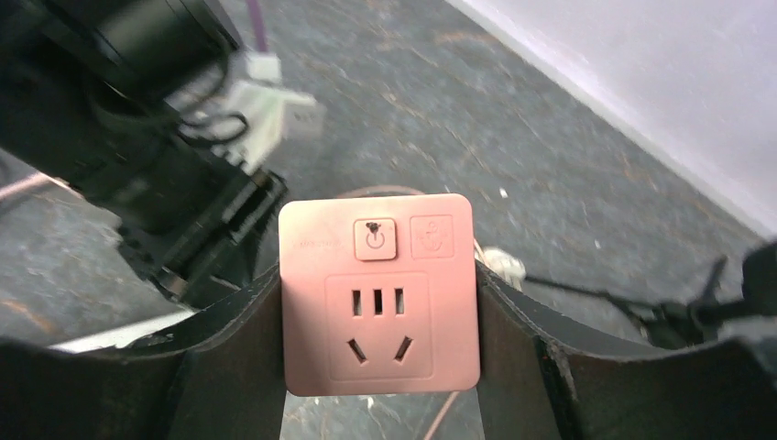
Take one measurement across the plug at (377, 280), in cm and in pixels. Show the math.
Real size ≈ 5.7 cm
Opposite edges: (374, 198), (383, 392)
Apparent size = √((383 - 374)² + (392 - 198)²) = 194 px
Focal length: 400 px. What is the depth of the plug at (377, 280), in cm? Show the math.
Distance = focal length · real size / apparent size = 400 · 5.7 / 194 = 11.8 cm
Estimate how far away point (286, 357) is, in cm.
11.7
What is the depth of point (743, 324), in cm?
33.7
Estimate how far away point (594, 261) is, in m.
0.361
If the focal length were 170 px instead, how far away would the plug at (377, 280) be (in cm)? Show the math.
Distance = focal length · real size / apparent size = 170 · 5.7 / 194 = 5.0 cm
